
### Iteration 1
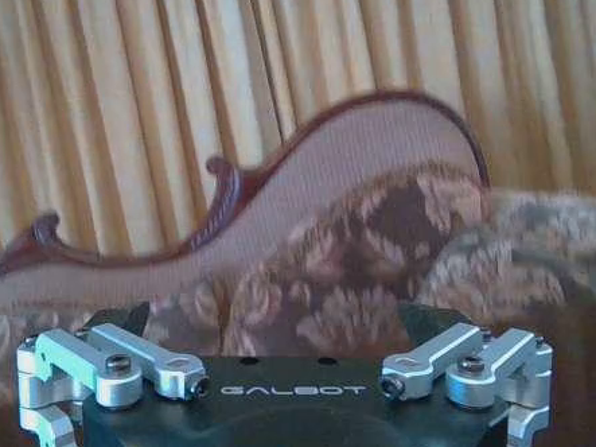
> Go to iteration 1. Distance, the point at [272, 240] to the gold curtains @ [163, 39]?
1.01 m
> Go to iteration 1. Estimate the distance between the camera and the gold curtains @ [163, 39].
2.01 m

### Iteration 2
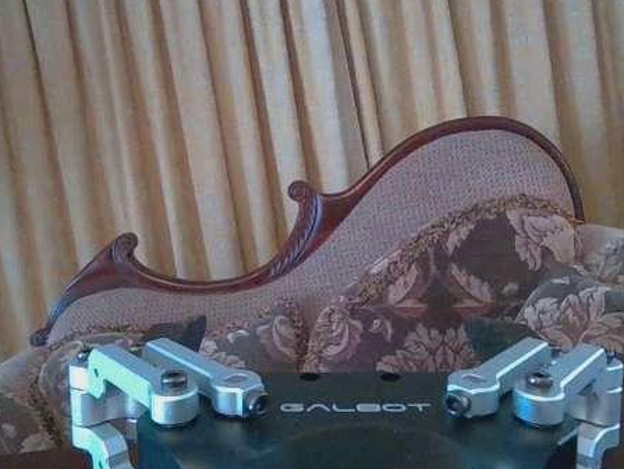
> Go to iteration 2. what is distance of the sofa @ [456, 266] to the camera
1.33 m

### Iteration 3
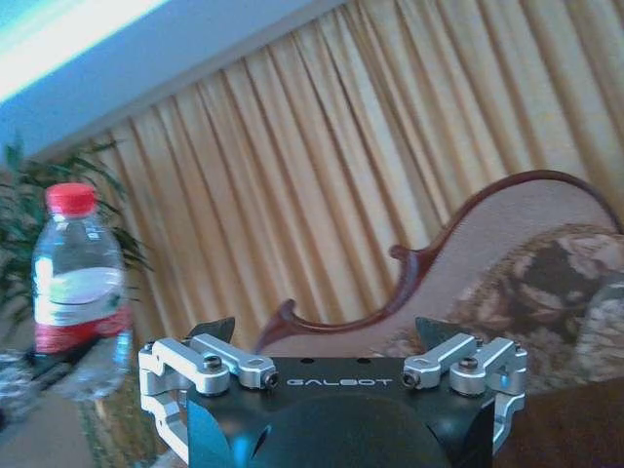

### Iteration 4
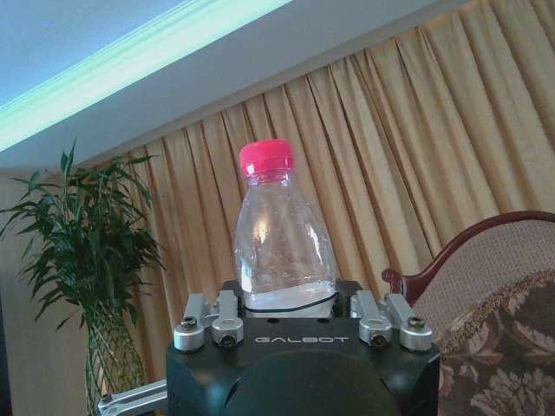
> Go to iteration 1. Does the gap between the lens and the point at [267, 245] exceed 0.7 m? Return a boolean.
true
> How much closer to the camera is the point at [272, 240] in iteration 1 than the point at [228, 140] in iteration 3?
0.84 m

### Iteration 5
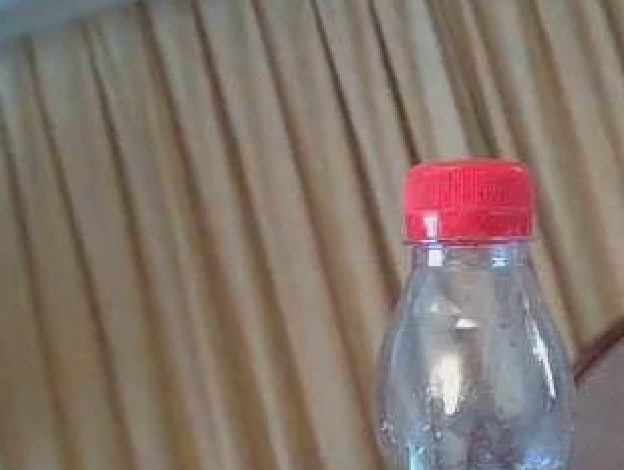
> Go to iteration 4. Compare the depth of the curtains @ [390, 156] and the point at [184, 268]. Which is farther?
the point at [184, 268]
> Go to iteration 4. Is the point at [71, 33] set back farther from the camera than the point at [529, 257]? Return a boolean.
true
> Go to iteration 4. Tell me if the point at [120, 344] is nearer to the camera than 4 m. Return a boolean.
true
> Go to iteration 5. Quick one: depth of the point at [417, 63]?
2.24 m
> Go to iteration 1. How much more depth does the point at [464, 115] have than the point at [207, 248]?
0.57 m
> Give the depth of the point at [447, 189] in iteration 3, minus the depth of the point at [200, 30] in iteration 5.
-0.36 m
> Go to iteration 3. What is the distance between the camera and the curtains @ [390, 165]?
2.10 m
